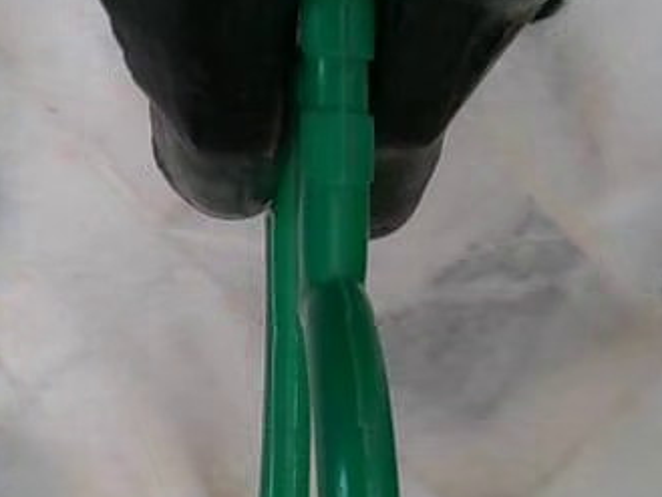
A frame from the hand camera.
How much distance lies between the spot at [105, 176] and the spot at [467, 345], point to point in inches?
13.4
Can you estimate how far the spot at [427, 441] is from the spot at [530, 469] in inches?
4.1
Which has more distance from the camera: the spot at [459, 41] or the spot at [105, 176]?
spot at [105, 176]
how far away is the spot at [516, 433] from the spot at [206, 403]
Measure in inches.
11.1
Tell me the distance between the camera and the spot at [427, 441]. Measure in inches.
28.2
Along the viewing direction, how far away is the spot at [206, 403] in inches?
26.9
